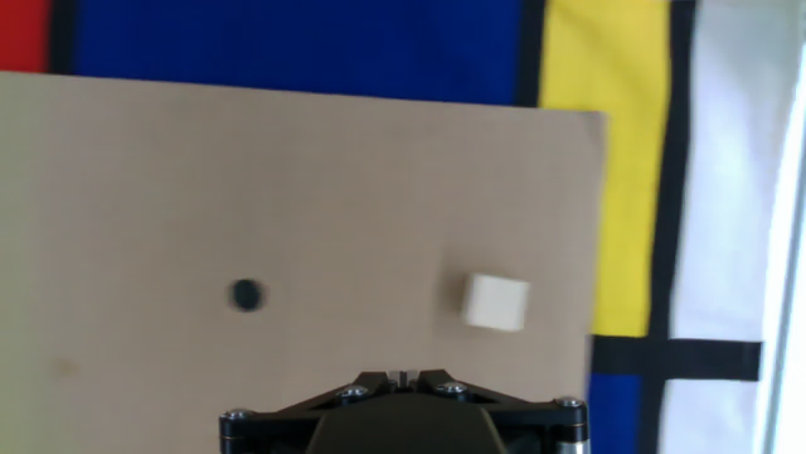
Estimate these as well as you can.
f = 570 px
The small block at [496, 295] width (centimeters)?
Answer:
3.9 cm
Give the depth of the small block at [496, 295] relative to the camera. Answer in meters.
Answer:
0.357 m
